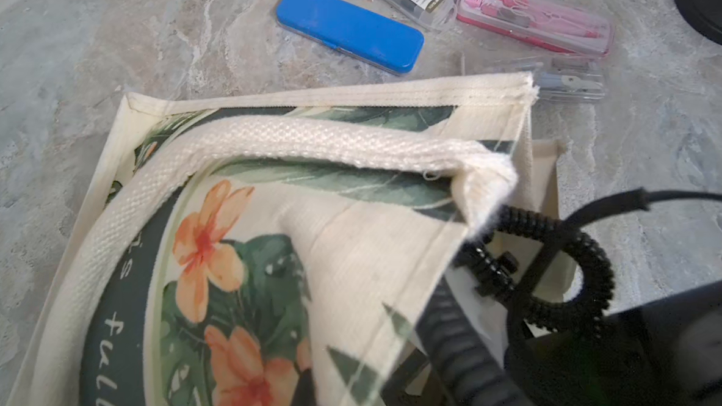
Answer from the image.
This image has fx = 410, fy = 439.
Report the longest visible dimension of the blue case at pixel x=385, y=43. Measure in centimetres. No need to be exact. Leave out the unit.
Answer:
16
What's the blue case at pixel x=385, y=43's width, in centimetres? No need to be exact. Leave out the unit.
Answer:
5
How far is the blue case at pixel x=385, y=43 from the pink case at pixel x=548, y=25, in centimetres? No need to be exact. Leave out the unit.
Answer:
17
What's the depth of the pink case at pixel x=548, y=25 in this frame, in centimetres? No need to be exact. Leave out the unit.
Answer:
42
